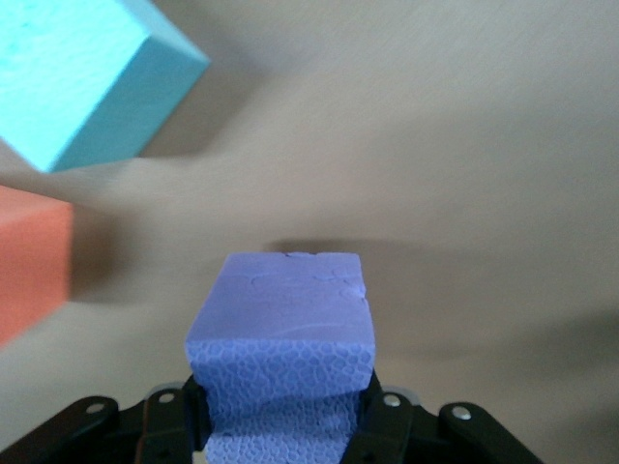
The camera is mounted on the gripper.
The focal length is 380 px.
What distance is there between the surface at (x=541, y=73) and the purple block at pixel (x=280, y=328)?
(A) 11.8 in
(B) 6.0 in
(B) 6.0 in
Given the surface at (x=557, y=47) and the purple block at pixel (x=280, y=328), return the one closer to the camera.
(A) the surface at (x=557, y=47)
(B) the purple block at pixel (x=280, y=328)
(B) the purple block at pixel (x=280, y=328)
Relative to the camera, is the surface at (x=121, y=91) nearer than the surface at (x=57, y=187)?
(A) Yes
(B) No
(A) Yes
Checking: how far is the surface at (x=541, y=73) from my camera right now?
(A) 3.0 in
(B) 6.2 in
(B) 6.2 in
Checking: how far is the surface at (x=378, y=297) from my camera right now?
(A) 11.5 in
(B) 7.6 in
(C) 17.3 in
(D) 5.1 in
(B) 7.6 in
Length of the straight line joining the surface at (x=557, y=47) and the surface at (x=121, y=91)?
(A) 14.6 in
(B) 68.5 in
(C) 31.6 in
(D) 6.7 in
(D) 6.7 in
